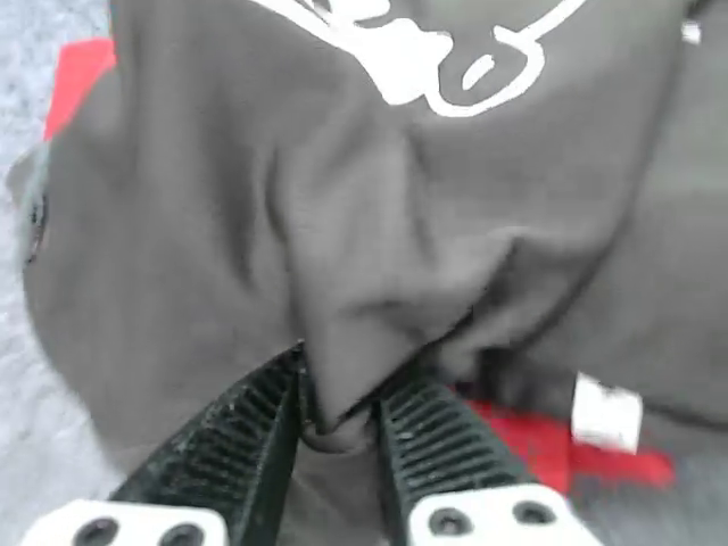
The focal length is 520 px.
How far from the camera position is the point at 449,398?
10.5 centimetres

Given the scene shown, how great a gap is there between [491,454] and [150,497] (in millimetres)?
56

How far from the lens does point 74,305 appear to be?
0.496ft

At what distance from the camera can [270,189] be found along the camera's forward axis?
12.1 centimetres

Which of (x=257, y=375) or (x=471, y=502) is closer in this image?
(x=471, y=502)

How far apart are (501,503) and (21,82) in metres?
0.214

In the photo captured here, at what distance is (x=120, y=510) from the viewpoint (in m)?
0.073

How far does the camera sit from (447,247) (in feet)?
0.353

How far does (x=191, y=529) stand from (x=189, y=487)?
0.013 metres

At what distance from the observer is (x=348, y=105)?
0.115m

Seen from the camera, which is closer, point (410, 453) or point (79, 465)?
point (410, 453)

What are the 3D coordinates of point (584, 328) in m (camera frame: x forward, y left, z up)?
(0.117, -0.052, -0.014)

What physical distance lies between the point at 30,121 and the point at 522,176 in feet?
0.583

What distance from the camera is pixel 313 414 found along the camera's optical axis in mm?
119

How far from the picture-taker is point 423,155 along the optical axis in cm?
11.1

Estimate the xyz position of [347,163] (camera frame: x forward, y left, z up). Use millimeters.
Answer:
(114, 1, 23)

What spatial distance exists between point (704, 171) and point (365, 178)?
0.070 m

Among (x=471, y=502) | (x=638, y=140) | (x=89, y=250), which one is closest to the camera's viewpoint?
(x=471, y=502)

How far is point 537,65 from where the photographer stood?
0.108 metres

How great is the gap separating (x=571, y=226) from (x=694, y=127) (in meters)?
0.036

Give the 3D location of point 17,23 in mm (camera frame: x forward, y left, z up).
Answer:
(197, 128, 94)

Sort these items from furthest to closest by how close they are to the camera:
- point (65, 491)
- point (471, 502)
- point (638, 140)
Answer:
1. point (65, 491)
2. point (638, 140)
3. point (471, 502)

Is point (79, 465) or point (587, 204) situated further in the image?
point (79, 465)
